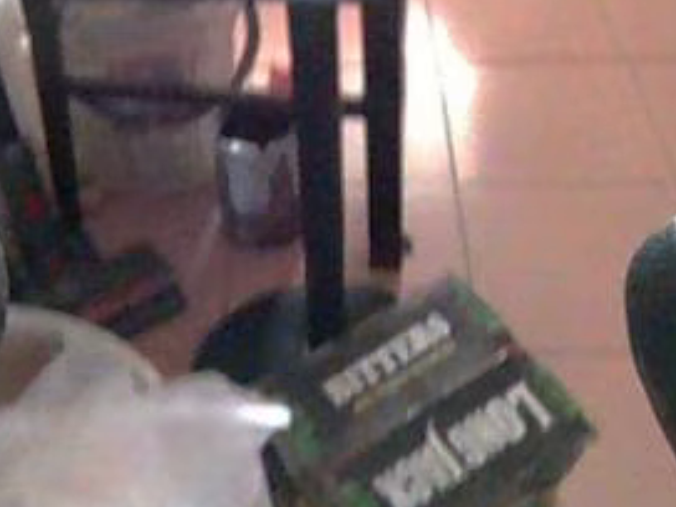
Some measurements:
The range from the camera to the crumpled white plastic bag seen at (105,488) is 468 mm.
The depth gap between the spot at (495,446) and the farther spot at (16,145) is 148 mm.
The green box seen at (428,441) lies at roughly 824 mm from the camera.
The depth of the spot at (68,505) is 462 mm.
Looking through the camera, the spot at (105,142) is about 1121 mm away.
The distance from the crumpled white plastic bag seen at (105,488) to the green box seen at (428,441) is 401 mm.
The range from the camera to the spot at (364,311) is 1040 mm.
The camera sees the spot at (674,180) at a depth of 1248 mm.
